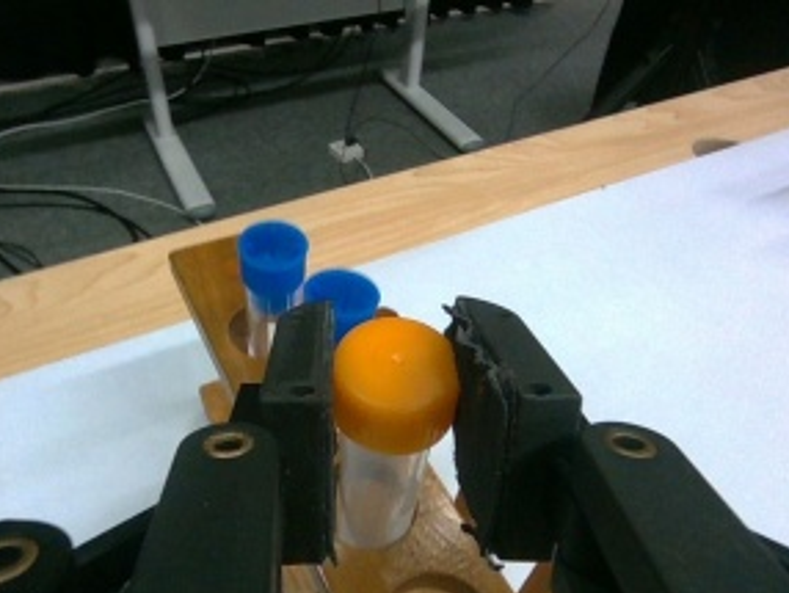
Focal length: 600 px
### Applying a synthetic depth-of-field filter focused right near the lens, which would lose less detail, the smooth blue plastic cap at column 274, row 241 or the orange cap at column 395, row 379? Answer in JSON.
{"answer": "the orange cap"}

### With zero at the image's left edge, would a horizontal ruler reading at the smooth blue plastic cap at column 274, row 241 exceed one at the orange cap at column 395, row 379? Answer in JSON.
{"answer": "no"}

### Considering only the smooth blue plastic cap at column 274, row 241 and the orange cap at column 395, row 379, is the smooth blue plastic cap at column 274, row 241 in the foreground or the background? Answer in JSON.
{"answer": "the background"}

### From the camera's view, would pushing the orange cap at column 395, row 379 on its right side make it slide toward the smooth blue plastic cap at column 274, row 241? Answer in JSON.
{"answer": "yes"}

